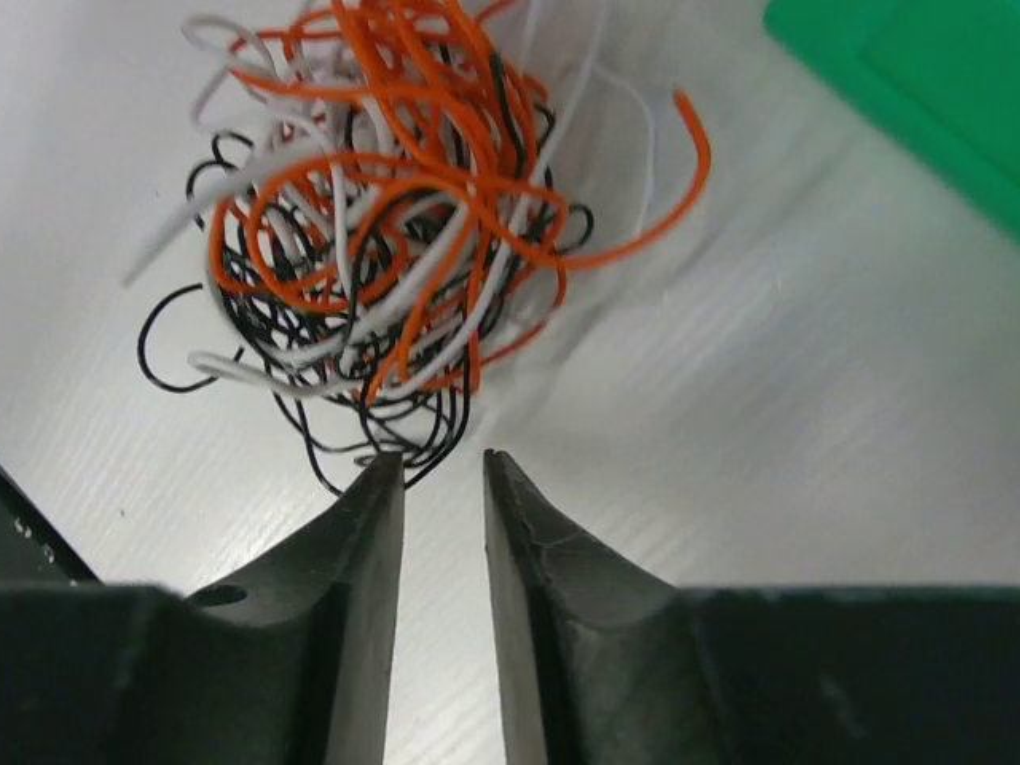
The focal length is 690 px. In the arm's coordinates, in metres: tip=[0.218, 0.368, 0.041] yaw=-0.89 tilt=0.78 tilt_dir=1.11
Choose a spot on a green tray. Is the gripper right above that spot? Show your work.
Green tray: at (988, 78)
Where the gripper would land: (487, 428)
Error right in the image ≈ 0.087 m
Error up in the image ≈ 0.069 m
Image right, in the arm's axes = (cos(yaw), sin(yaw)) = (cos(-0.89), sin(-0.89)) = (0.629, -0.777)
Image up, in the arm's axes = (-sin(yaw), cos(yaw)) = (0.777, 0.629)
Move = error right * image right + error up * image up = 0.087 * (0.629, -0.777) + 0.069 * (0.777, 0.629) = (0.108, -0.024) m
Target = tip + move = (0.218, 0.368) + (0.108, -0.024) = (0.326, 0.344) m
Distance to move = sqrt(0.108^2 + (-0.024)^2) = 0.111 m
Lined up (within 0.02 m)? 0.111 >= 0.02, so no
